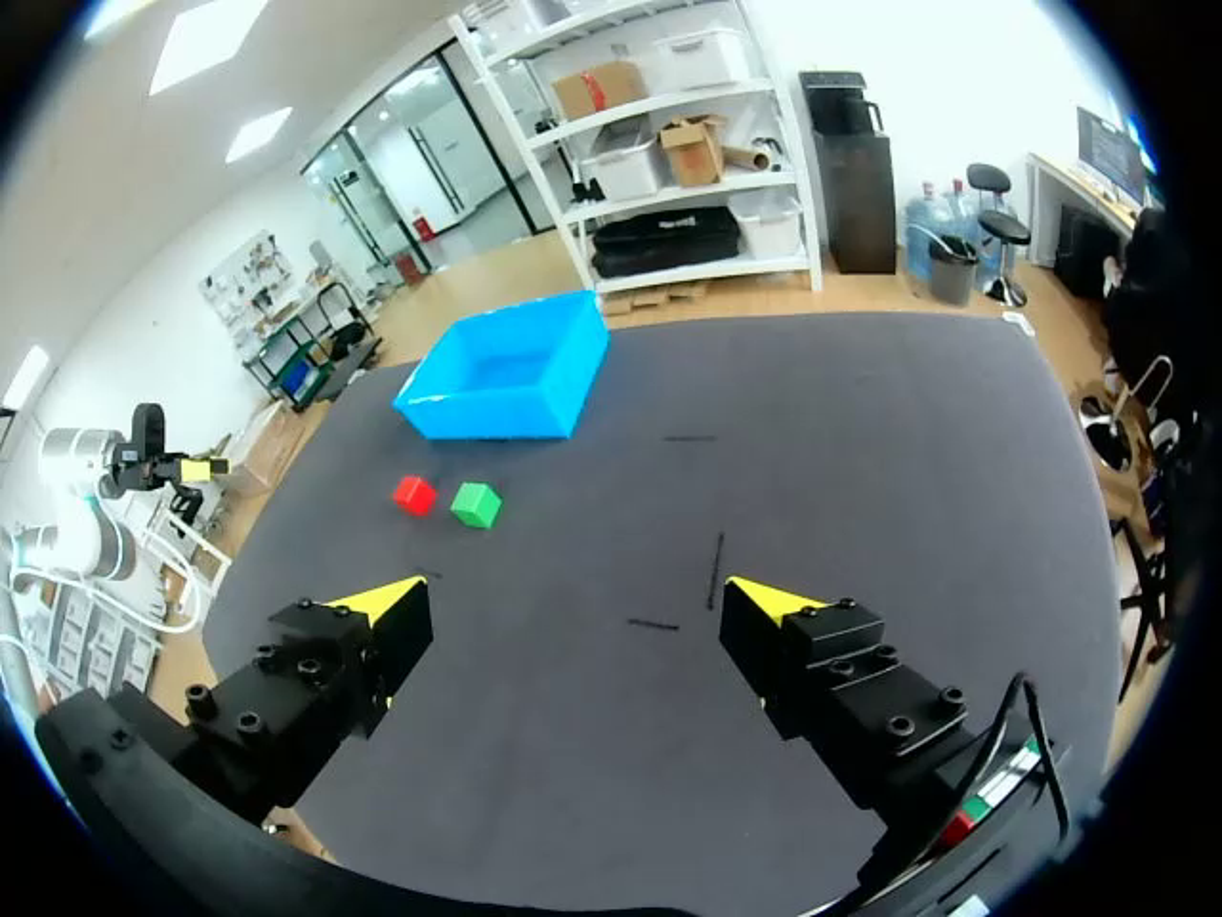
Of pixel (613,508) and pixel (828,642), pixel (828,642) is higher.
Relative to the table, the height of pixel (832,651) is 0.179 m.
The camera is 0.265 m above the table.
